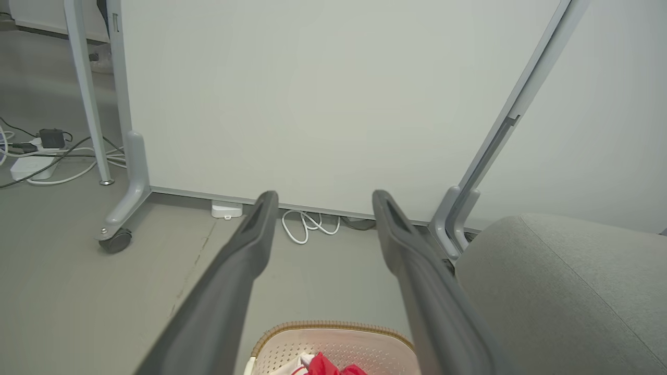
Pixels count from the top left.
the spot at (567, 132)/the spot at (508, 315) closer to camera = the spot at (508, 315)
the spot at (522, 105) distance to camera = 0.702 m
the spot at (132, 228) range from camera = 0.668 m
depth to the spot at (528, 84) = 0.672 m
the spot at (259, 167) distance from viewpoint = 0.721 m
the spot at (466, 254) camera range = 0.636 m
